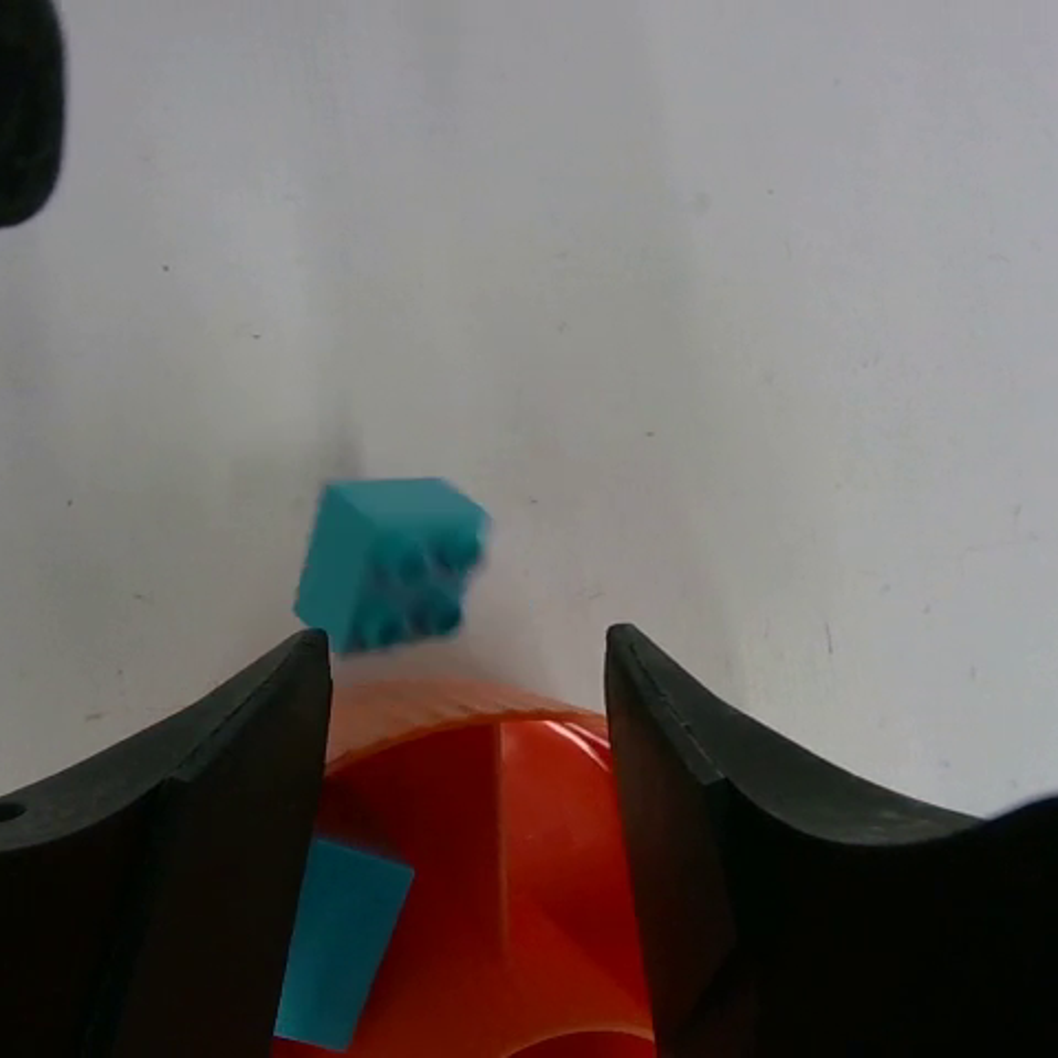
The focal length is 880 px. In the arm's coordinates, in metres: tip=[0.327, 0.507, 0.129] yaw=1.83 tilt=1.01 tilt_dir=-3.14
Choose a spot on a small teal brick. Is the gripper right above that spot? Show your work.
Small teal brick: at (353, 891)
Going straight down, the gripper lands at: (352, 635)
Gap right in the image ≈ -0.016 m
Gap up in the image ≈ -0.042 m
Image right, in the arm's axes = (cos(yaw), sin(yaw)) = (cos(1.83), sin(1.83)) = (-0.256, 0.967)
Image up, in the arm's axes = (-sin(yaw), cos(yaw)) = (-0.967, -0.256)
Move = gap right · image right + gap up · image up = -0.016 · (-0.256, 0.967) + (-0.042) · (-0.967, -0.256) = (0.045, -0.005) m
New position = tip + move = (0.327, 0.507) + (0.045, -0.005) = (0.372, 0.502) m
Distance to move = √(0.045² + (-0.005)²) = 0.045 m
Lined up (within 0.02 m)? 0.045 ≥ 0.02, so no
